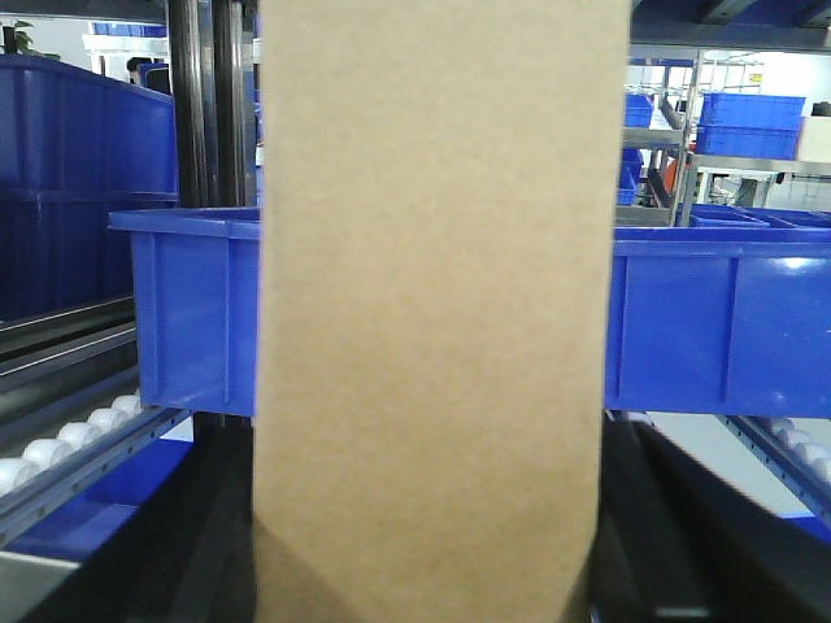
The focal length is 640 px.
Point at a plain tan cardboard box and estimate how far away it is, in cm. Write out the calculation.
Position in the image: (434, 325)
Endpoints: (261, 308), (606, 313)
Apparent size = √((606 - 261)² + (313 - 308)²) = 345 px
Real size ≈ 4.6 cm
Depth = focal length · real size / apparent size = 640 · 4.6 / 345 = 8.5 cm
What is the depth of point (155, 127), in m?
1.003
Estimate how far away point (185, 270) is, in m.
0.551
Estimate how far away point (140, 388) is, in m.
0.592
